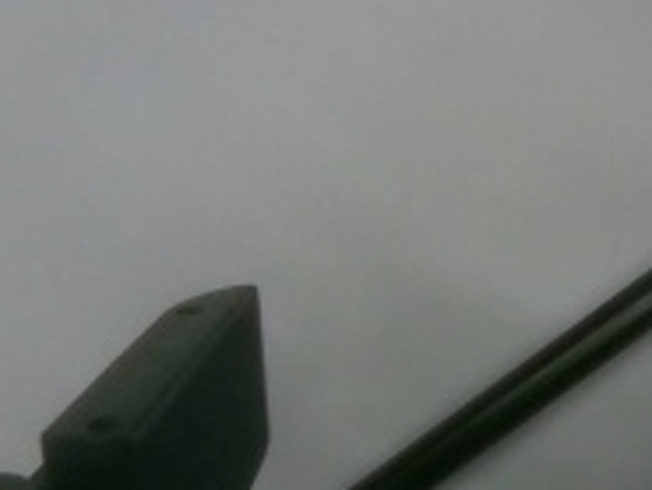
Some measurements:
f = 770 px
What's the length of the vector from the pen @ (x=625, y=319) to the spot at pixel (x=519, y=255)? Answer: 0.02 m
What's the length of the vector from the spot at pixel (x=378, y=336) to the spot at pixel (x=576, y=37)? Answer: 0.06 m
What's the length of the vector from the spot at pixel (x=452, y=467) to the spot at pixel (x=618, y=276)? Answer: 0.04 m
